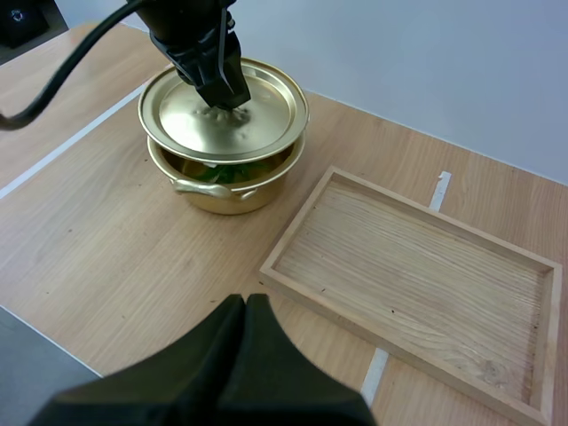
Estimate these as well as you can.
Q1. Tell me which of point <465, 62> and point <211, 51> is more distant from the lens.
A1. point <465, 62>

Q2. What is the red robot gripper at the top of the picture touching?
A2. The gripper at the top is black, not red, and it is touching the lid of a pot.

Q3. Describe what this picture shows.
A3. A black robot gripper at the top holds a gold lid over a gold pot with something green inside, on a wooden table with an empty wooden tray nearby and another dark gripper in the foreground.

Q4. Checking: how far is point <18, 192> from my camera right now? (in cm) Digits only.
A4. 39.3

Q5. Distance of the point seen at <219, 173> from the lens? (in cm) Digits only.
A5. 33.2

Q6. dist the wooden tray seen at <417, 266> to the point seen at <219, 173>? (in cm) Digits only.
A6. 22.1

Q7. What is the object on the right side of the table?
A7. It is a shallow wooden tray.

